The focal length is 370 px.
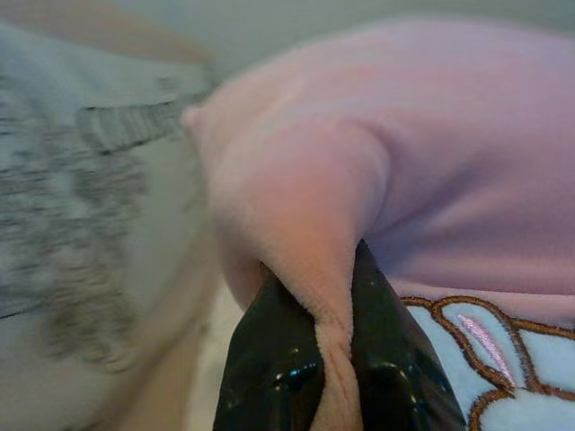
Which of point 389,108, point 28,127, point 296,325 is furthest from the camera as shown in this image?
point 28,127

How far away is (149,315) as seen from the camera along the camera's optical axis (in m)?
0.416

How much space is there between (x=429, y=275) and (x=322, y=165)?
2.11 inches

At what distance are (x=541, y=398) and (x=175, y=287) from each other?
46.4cm

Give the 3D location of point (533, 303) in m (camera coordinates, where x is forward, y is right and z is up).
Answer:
(0.099, 0.067, -0.024)

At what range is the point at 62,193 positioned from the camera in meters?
0.333

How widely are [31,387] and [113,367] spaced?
8.6 centimetres

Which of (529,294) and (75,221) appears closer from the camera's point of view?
(529,294)

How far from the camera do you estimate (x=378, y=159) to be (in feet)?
0.276

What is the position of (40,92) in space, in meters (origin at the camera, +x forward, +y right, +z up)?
(0.351, -0.240, 0.121)

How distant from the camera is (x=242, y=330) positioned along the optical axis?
0.202ft

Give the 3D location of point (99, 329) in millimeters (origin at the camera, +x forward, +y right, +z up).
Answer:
(329, -171, -102)

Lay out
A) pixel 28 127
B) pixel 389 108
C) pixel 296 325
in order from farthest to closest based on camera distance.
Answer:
pixel 28 127, pixel 389 108, pixel 296 325

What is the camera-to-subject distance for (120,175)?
17.36 inches

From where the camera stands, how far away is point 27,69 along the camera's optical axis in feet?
1.134

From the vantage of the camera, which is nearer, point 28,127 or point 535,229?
point 535,229

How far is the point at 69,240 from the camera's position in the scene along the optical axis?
323 mm

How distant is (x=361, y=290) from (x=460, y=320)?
50 millimetres

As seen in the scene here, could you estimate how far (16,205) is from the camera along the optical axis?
27.9 centimetres

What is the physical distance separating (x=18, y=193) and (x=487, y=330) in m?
0.328

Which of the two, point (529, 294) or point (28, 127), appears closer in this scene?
point (529, 294)

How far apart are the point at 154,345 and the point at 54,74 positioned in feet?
1.005

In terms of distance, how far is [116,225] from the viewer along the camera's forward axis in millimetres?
402
